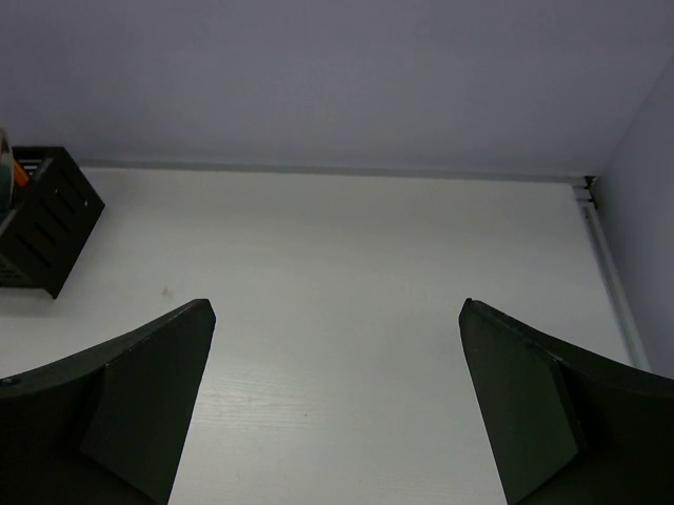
**Is the spot at column 262, row 350 or the spot at column 204, row 202 the nearer one? Tell me briefly.**
Going with the spot at column 262, row 350.

**Quick sanity check: the spot at column 402, row 41 more than 80cm out from the camera?**
no

**How far into the scene is the spot at column 207, row 287, counting from the camera? Use cm. Tell me briefly.**
Maybe 59.8cm.

**For this image, is the spot at column 191, row 287 less than 100cm away from the camera?**
yes

